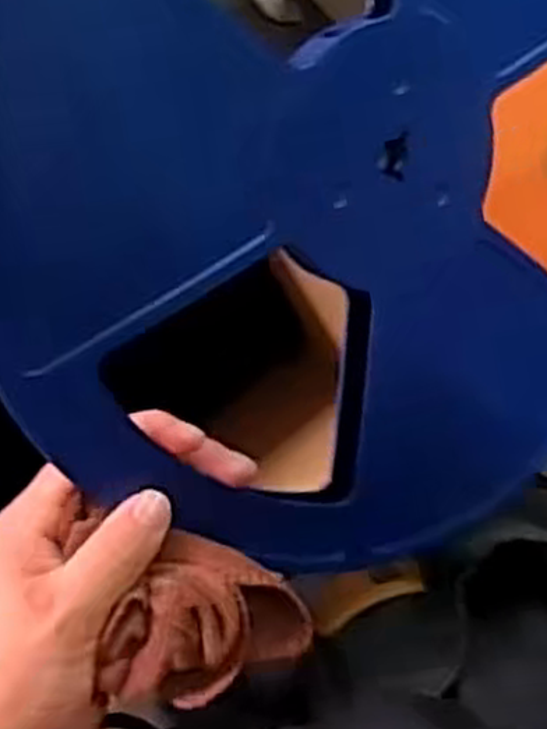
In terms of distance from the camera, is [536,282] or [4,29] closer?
[4,29]

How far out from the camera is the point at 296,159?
0.37m

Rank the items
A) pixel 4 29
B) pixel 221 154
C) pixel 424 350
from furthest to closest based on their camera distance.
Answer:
pixel 424 350, pixel 221 154, pixel 4 29

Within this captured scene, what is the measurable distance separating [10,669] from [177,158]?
185mm

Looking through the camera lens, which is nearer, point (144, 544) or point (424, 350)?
point (144, 544)

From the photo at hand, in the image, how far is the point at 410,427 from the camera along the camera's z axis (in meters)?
0.43

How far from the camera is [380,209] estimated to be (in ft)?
1.29

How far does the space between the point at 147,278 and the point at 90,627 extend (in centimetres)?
12.3

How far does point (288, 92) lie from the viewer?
0.36 m

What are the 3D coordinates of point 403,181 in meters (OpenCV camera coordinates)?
(0.049, -0.069, 0.397)

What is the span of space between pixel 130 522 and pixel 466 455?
14.7 centimetres

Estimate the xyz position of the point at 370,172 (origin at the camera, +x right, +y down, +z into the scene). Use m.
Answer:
(0.035, -0.071, 0.387)

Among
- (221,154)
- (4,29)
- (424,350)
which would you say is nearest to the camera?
(4,29)

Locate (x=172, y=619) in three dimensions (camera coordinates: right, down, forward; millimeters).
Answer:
(-35, 88, 366)

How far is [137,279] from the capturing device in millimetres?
354

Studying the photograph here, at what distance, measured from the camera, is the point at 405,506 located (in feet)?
1.42

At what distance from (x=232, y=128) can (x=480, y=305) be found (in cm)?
13.1

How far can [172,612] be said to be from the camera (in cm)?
36.5

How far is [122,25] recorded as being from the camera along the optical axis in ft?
1.08

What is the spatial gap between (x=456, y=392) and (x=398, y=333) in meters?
0.04

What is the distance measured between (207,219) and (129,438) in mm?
83

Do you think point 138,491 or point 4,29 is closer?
point 4,29

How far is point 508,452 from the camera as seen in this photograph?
448 mm
